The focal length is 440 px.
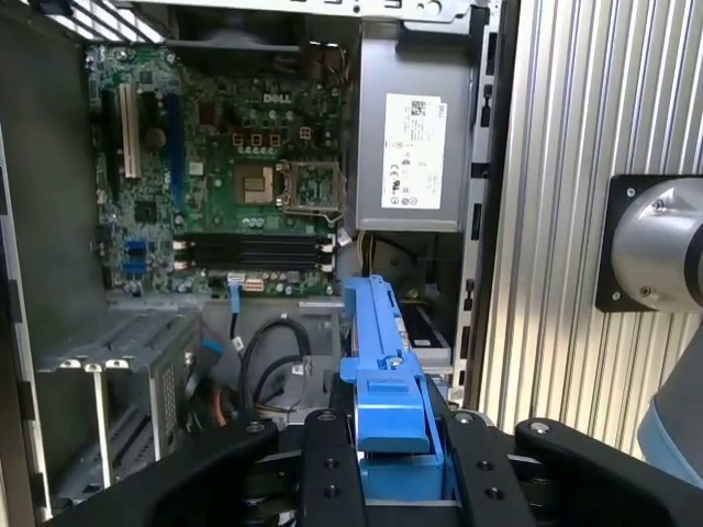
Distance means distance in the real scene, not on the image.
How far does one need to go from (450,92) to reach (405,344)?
0.670 ft

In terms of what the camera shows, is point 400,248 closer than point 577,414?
Yes

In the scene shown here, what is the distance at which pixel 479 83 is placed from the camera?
29.0 cm

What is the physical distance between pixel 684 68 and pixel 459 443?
546mm

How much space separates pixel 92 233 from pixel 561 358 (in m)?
0.540

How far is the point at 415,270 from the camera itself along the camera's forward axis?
0.482 meters

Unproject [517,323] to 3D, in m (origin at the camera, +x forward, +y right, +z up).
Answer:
(0.510, 0.195, -0.065)

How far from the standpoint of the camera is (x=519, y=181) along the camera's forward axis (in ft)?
1.560

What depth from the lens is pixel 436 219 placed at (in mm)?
318

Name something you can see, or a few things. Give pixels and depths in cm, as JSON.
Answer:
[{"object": "disk", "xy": [379, 328], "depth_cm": 18.1}]

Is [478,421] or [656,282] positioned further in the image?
[656,282]

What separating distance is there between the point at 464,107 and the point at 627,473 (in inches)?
10.34

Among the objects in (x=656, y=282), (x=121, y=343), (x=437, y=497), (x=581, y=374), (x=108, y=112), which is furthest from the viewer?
(x=581, y=374)

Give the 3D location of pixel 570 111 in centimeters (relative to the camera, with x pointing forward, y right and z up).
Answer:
(46.1, 23.4, 16.8)

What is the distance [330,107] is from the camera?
0.430 m

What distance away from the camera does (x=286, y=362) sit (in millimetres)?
474

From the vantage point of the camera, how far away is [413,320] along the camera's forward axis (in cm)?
40.6

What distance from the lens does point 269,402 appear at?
0.496 meters
